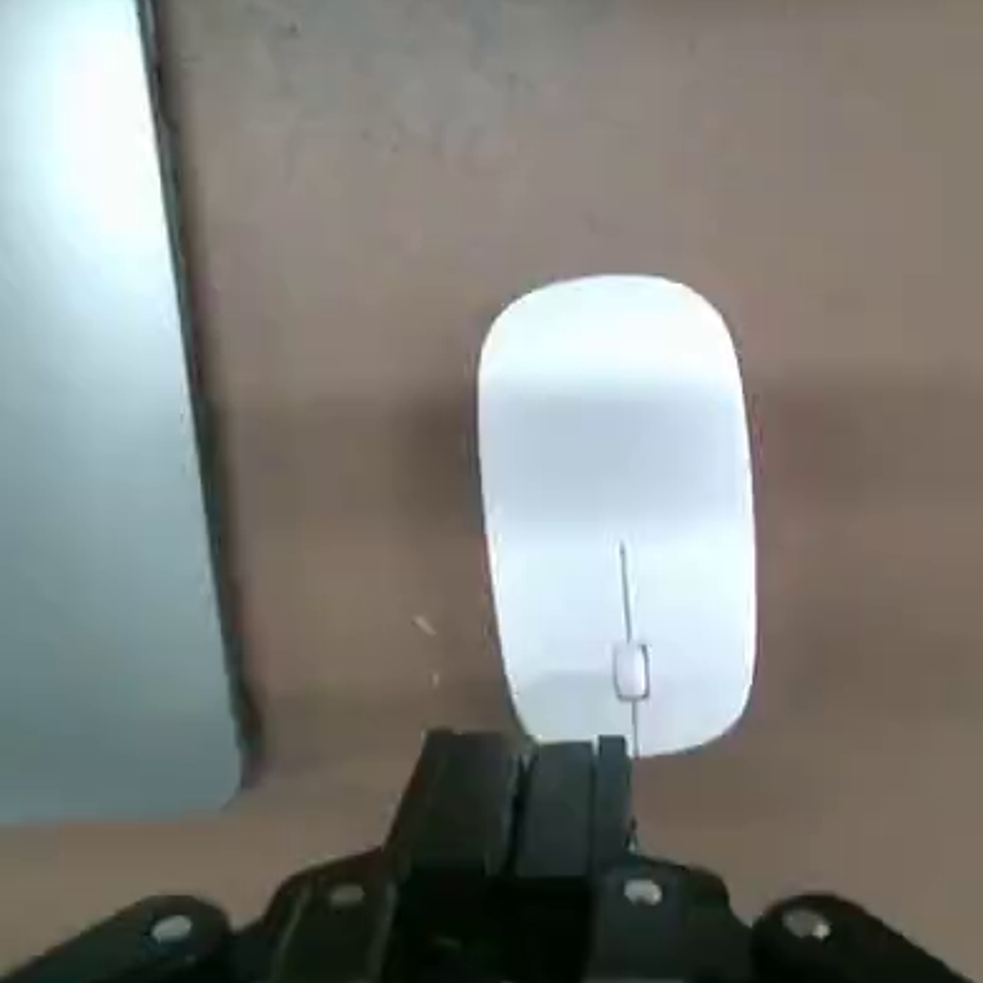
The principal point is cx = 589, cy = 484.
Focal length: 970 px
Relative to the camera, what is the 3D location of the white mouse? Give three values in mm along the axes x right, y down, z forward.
(5, -12, 212)
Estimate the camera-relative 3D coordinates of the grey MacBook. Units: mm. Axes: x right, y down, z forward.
(-134, 35, 221)
